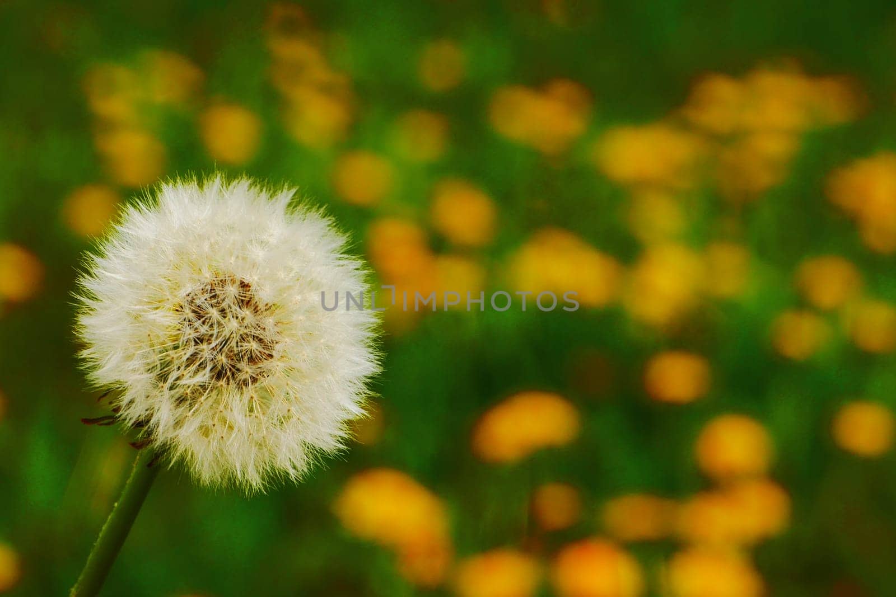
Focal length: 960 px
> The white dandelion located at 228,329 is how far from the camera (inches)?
5.3 in
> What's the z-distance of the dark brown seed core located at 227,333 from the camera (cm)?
13.5 cm
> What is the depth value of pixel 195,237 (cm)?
14.1 cm
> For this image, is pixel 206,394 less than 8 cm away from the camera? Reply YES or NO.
NO
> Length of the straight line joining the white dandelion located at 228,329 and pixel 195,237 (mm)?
16 mm
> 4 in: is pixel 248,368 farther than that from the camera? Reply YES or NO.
YES
